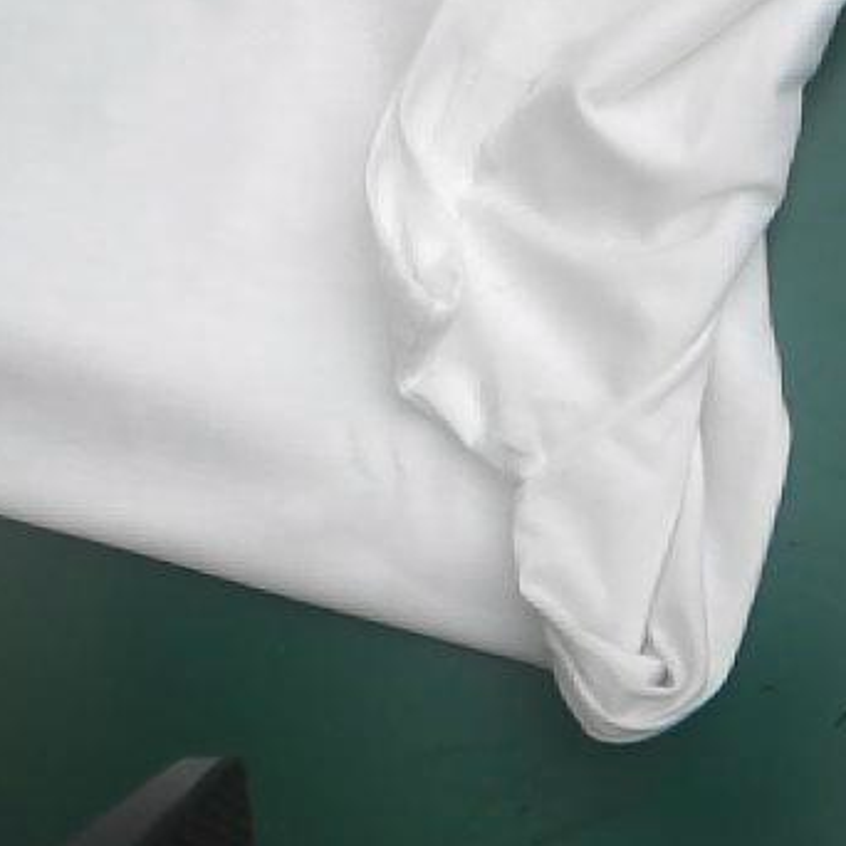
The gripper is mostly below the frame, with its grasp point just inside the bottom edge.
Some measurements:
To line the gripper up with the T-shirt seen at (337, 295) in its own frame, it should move 6.0 centimetres left and 2.0 centimetres up.
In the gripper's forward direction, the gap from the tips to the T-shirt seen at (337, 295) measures 19.0 centimetres.
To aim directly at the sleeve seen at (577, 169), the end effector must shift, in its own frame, up.
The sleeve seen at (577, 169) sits 18.7 centimetres from the gripper's fingertips.
